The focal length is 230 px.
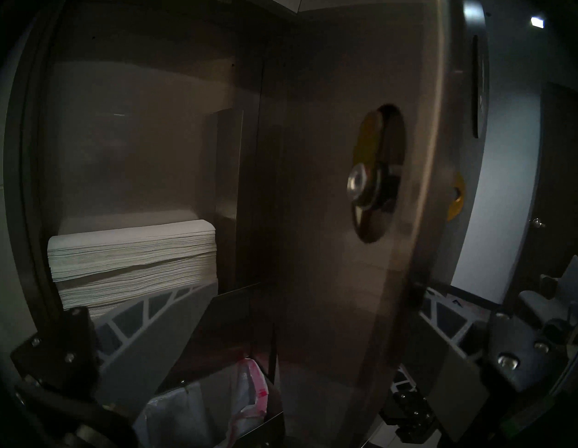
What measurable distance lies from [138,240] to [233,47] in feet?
1.06

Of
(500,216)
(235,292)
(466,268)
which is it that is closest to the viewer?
(235,292)

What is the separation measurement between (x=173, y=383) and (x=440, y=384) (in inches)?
23.40

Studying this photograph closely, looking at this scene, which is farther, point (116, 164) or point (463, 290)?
point (463, 290)

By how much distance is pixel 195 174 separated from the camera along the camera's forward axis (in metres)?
0.32

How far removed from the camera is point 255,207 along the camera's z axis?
1.329 ft

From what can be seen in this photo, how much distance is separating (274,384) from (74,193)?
0.57 meters

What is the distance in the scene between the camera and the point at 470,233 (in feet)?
6.91

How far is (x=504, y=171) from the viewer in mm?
1795

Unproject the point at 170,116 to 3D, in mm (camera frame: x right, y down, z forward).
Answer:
(-158, -144, 278)

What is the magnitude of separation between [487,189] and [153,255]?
8.982 feet

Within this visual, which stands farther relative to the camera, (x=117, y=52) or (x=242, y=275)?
(x=242, y=275)

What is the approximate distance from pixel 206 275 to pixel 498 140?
2.73m

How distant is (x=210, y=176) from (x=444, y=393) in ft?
1.15

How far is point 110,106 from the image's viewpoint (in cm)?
22.8

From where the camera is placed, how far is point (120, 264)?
28.5cm

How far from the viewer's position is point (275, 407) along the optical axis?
48.6 cm

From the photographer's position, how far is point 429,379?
0.205 ft

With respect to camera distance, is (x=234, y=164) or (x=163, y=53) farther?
(x=234, y=164)

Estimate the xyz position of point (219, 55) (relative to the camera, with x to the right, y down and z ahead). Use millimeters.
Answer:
(-102, -249, 298)

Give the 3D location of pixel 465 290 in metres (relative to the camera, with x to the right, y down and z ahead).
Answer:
(1.923, 0.729, 2.182)

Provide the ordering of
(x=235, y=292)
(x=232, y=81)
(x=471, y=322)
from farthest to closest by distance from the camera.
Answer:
(x=235, y=292), (x=232, y=81), (x=471, y=322)

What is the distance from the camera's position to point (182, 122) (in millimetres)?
290
